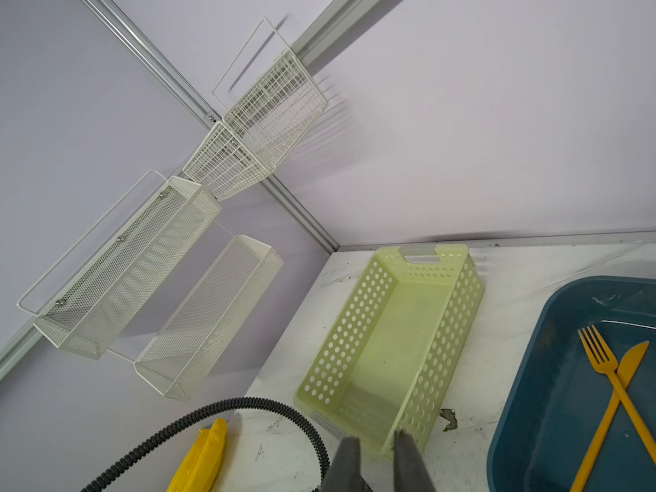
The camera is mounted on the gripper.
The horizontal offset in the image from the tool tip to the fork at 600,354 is 24.9 cm right.
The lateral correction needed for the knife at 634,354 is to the right.
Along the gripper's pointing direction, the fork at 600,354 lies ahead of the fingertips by 20.0 cm.
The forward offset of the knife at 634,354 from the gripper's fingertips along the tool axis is 18.6 cm.
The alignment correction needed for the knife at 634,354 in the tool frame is 27.1 cm right and 12.9 cm down.
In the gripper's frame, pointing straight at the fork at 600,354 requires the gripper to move down.
